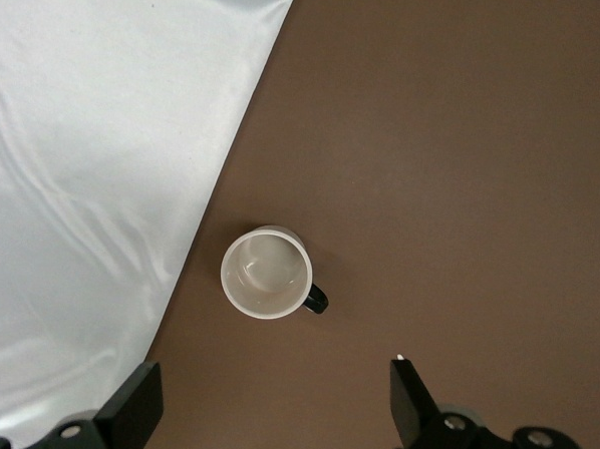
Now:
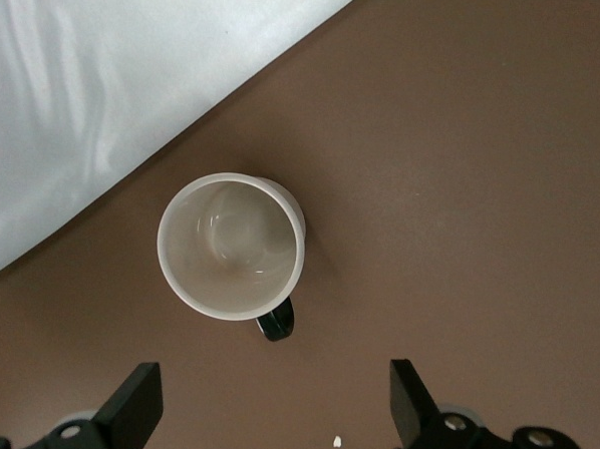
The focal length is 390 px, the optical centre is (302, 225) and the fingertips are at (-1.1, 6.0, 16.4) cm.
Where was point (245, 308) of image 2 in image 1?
[293, 303]
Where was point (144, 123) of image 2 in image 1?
[174, 237]
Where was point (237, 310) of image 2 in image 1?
[289, 306]
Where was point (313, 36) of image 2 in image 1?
[240, 132]
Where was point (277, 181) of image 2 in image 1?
[269, 224]
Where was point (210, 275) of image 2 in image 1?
[264, 299]
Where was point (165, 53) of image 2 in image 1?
[162, 191]
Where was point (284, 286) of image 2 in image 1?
[307, 280]
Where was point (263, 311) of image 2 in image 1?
[302, 300]
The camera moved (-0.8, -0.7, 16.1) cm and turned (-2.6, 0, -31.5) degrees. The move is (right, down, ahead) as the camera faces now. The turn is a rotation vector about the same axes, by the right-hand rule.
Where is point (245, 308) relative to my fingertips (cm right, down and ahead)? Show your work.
Same point in image 1: (293, 303)
Lens distortion: small
Without the rotation = (293, 303) rotated by (2.6, 0, 31.5) degrees = (259, 270)
Disparity in y = 270 - 308 = -38 px
Pixels from centre = 270 - 225 = 45 px
Depth = (focal length * move down - pixels from centre * move ahead) / disparity = (390 * (-0.7) - 45 * 16.1) / (-38) = (-273 - 724.5) / (-38) = -997.5 / (-38) = 26.2 cm
Right of the camera = (x - centre x) * depth / focal length = (245 - 302) * 26.2 / 390 = -3.8 cm
Down from the camera = (y - centre y) * depth / focal length = (308 - 225) * 26.2 / 390 = 5.6 cm
Offset = (right, down, depth) - fingertips = (-3.8, 5.6, 26.2) - (-1.1, 6.0, 16.4) = (-2.7, -0.4, 9.8) cm
Between the fingers? no
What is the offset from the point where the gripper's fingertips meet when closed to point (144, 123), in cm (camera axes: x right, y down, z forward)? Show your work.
Same point in image 1: (174, 237)
Lens distortion: small
Without the rotation = (174, 237) rotated by (2.6, 0, 31.5) degrees = (191, 151)
Disparity in x = 191 - 144 = 47 px
Pixels from centre = 191 - 302 = -111 px
Depth = (focal length * move right - pixels from centre * move ahead) / disparity = (390 * (-0.8) - (-111) * 16.1) / 47 = (-312 - (-1787.1)) / 47 = 1475.1 / 47 = 31.4 cm
Right of the camera = (x - centre x) * depth / focal length = (144 - 302) * 31.4 / 390 = -12.7 cm
Down from the camera = (y - centre y) * depth / focal length = (123 - 225) * 31.4 / 390 = -8.2 cm
Offset = (right, down, depth) - fingertips = (-12.7, -8.2, 31.4) - (-1.1, 6.0, 16.4) = (-11.6, -14.2, 15.0) cm
Between the fingers? no
